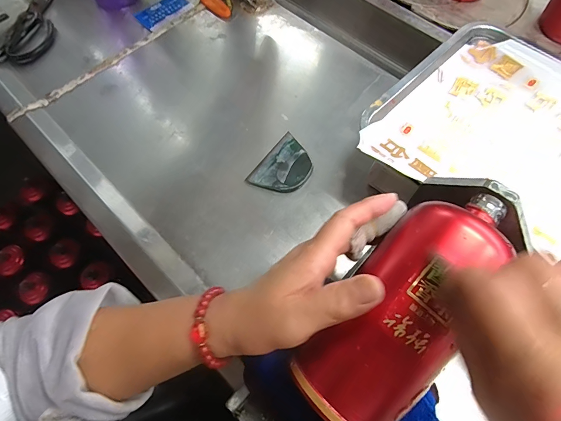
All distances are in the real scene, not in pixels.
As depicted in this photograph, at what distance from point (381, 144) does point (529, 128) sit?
17.8cm

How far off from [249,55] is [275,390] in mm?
561

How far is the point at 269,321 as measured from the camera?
0.203m

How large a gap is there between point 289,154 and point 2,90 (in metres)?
0.400

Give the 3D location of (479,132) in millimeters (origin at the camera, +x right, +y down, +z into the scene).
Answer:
(220, -86, 369)

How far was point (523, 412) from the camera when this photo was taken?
13.2 centimetres

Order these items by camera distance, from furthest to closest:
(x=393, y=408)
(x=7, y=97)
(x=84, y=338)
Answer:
(x=7, y=97) > (x=84, y=338) > (x=393, y=408)

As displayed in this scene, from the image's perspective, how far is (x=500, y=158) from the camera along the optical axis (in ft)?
1.158

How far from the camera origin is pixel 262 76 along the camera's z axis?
668 mm

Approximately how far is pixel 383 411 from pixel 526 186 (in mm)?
269

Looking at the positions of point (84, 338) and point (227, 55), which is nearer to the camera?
point (84, 338)

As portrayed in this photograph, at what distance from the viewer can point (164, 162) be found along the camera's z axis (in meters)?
0.693

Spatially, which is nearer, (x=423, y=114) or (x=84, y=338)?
(x=84, y=338)

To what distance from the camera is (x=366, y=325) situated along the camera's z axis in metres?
0.221

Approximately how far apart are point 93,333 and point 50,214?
77.6 cm

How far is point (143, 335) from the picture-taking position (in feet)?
0.772

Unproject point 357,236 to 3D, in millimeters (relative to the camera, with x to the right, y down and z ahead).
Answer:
(57, 19, 251)

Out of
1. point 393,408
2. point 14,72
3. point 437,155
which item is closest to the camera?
point 393,408

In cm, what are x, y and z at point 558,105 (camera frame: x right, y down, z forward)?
(31.5, -11.9, 37.9)

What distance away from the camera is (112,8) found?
1.780 ft

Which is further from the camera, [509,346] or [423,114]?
[423,114]

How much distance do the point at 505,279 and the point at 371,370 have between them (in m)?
0.109

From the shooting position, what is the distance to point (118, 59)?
50.1 centimetres
